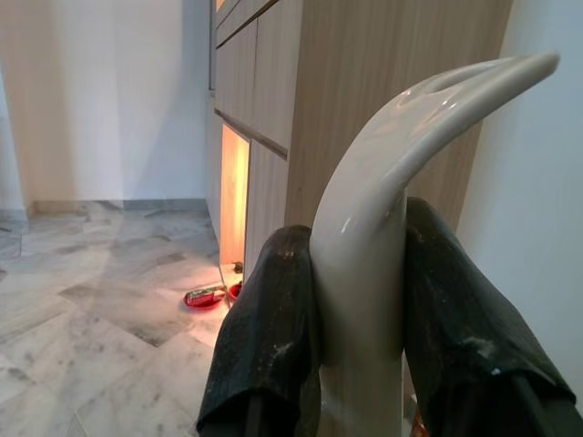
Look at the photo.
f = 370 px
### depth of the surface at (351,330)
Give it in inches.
The depth is 2.9 inches.

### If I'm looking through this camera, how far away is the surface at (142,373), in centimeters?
Approximately 111.6 centimeters.

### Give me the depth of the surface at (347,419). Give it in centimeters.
It's about 8.3 centimeters away.

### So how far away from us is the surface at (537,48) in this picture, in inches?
The surface at (537,48) sits about 28.4 inches away.

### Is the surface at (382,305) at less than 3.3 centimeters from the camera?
no

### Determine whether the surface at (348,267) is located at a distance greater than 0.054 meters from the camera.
yes

